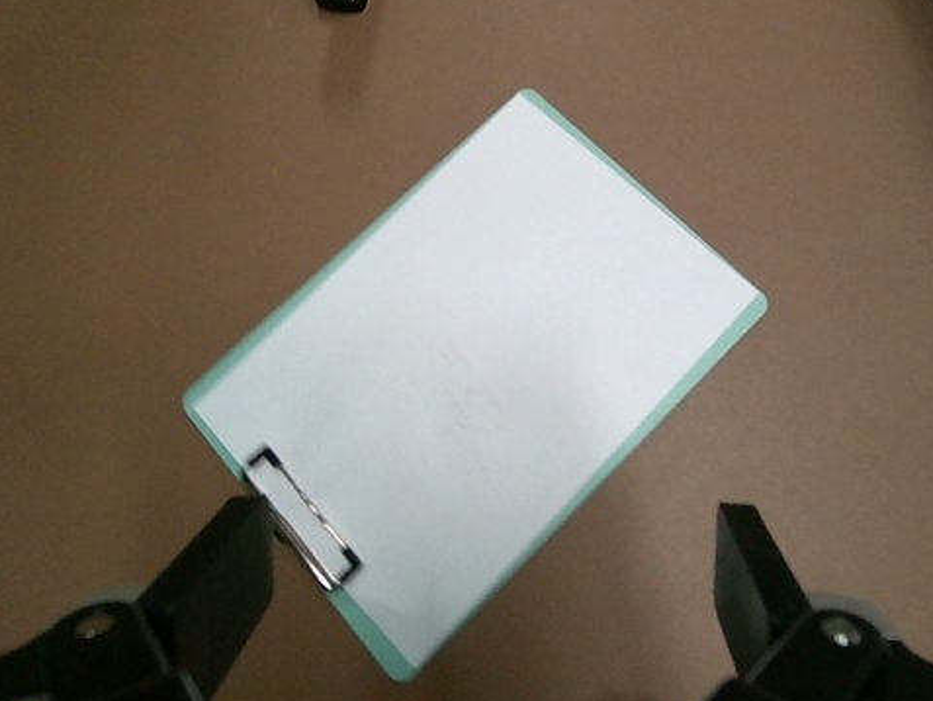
Does reaching the clipboard seen at (478, 359) mean moving the hand left or right?
[A] left [B] right
A
